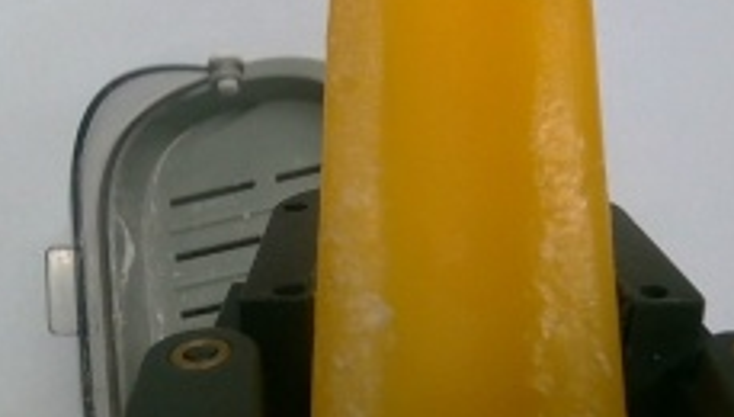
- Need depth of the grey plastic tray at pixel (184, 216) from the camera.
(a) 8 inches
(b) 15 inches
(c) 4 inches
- a
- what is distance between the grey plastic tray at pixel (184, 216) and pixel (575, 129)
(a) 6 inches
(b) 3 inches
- a
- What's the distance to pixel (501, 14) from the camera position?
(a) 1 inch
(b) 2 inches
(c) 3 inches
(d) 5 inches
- c
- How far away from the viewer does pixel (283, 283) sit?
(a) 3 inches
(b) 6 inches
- a
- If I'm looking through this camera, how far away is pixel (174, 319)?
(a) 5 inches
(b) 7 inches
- b
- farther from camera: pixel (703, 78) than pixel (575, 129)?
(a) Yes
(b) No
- a
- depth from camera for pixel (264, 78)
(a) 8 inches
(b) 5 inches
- a
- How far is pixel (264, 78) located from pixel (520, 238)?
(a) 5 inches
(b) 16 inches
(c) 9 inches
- a
